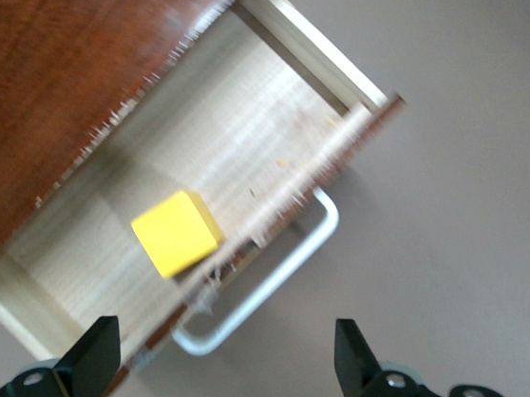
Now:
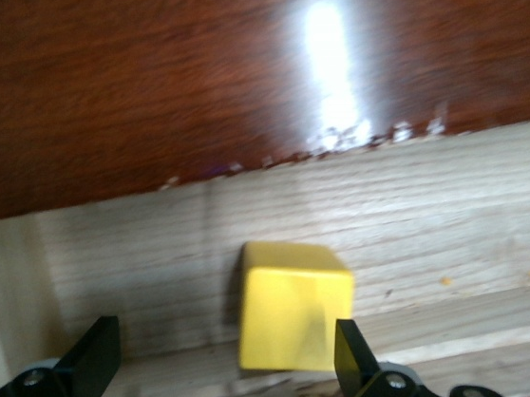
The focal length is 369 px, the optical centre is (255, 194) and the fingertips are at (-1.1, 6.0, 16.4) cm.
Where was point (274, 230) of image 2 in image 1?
[161, 201]
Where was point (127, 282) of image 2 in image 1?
[105, 286]
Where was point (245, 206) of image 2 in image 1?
[136, 200]
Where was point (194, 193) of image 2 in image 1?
[106, 212]
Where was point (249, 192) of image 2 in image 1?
[133, 191]
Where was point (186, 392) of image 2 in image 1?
[164, 307]
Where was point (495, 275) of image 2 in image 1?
[309, 140]
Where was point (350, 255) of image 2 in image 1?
[215, 186]
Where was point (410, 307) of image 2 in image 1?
[271, 192]
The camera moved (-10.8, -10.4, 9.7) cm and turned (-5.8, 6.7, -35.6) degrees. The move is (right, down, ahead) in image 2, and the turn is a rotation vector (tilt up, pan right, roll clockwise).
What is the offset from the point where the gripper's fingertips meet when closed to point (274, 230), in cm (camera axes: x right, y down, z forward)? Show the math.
In image 1: (161, 201)
Lens distortion: small
Corrected for the turn = (161, 201) rotated by (5.8, -6.7, 35.6) degrees = (141, 93)
Disparity in y = 93 - 230 = -137 px
Pixels from centre = 93 - 194 = -101 px
Depth = (focal length × move down - pixels from centre × move ahead) / disparity = (369 × (-10.4) - (-101) × 9.7) / (-137) = (-3837.6 - (-979.7)) / (-137) = -2857.9 / (-137) = 20.9 cm
Right of the camera = (x - centre x) × depth / focal length = (274 - 255) × 20.9 / 369 = 1.1 cm
Down from the camera = (y - centre y) × depth / focal length = (230 - 194) × 20.9 / 369 = 2.0 cm
From the fingertips = (right, down, depth) - fingertips = (1.1, 2.0, 20.9) - (-1.1, 6.0, 16.4) = (2.2, -4.0, 4.5) cm
If I closed now, would that point be between the fingertips? no
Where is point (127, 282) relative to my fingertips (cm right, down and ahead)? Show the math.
In image 1: (105, 286)
Lens distortion: small
Corrected for the turn = (105, 286) rotated by (5.8, -6.7, 35.6) degrees = (40, 131)
Disparity in y = 131 - 282 = -151 px
Pixels from centre = 131 - 194 = -63 px
Depth = (focal length × move down - pixels from centre × move ahead) / disparity = (369 × (-10.4) - (-63) × 9.7) / (-151) = (-3837.6 - (-611.1)) / (-151) = -3226.5 / (-151) = 21.4 cm
Right of the camera = (x - centre x) × depth / focal length = (127 - 255) × 21.4 / 369 = -7.4 cm
Down from the camera = (y - centre y) × depth / focal length = (282 - 194) × 21.4 / 369 = 5.1 cm
From the fingertips = (right, down, depth) - fingertips = (-7.4, 5.1, 21.4) - (-1.1, 6.0, 16.4) = (-6.3, -0.9, 5.0) cm
If I closed now, would that point be between the fingertips? no
